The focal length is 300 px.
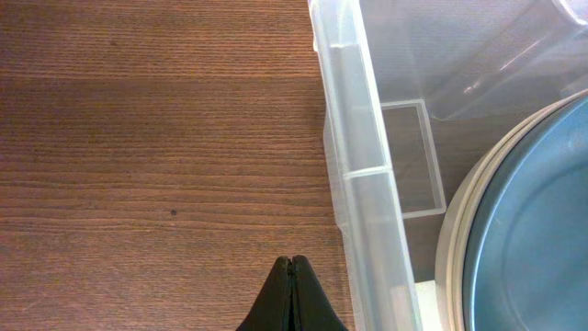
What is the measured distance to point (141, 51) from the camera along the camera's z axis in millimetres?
215

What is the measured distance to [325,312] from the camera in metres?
0.061

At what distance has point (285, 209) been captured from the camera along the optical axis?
197 mm

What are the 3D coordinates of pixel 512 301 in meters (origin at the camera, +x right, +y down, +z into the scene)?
(0.120, 0.074, 0.163)

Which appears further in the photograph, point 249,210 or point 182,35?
point 182,35

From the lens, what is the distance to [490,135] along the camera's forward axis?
0.206m

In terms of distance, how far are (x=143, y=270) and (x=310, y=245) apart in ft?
0.354

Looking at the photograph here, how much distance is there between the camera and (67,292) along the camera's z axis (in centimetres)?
18.7

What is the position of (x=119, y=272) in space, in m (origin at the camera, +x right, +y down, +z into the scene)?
(-0.112, 0.068, 0.190)

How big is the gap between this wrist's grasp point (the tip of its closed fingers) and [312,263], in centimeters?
10.1

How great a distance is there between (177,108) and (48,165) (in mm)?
95

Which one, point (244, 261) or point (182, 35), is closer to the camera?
point (244, 261)

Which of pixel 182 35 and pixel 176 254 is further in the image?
pixel 182 35

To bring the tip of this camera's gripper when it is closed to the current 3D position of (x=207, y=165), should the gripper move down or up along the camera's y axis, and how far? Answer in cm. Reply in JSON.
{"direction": "up", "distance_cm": 3.5}

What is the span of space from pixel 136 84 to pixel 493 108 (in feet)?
0.834

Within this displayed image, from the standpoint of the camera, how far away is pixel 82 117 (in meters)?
0.207

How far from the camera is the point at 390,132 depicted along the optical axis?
207 millimetres

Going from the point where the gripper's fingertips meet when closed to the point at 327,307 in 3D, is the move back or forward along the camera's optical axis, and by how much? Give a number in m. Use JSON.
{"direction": "back", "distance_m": 0.033}

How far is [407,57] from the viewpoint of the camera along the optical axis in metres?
0.209

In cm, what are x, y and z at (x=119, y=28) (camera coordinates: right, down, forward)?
(-12.9, -10.1, 21.8)

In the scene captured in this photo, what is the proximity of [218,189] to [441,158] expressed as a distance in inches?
6.01

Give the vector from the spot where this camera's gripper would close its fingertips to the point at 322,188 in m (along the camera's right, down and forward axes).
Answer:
(0.019, -0.019, 0.104)

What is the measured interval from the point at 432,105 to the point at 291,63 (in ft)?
0.341

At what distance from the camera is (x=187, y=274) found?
190 millimetres

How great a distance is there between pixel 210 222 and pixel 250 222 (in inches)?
1.02
